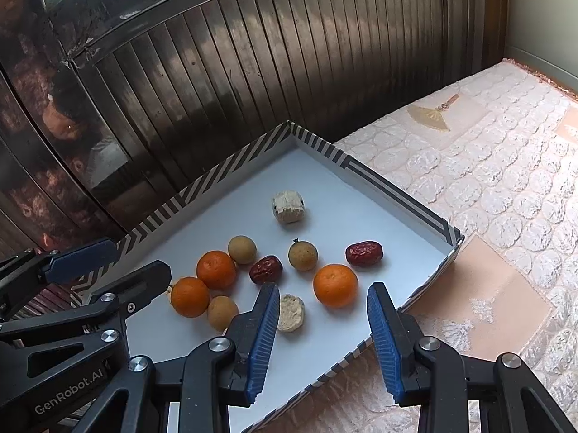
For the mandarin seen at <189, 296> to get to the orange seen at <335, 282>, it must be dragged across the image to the right.
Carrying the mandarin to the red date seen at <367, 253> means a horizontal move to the right in the frame.
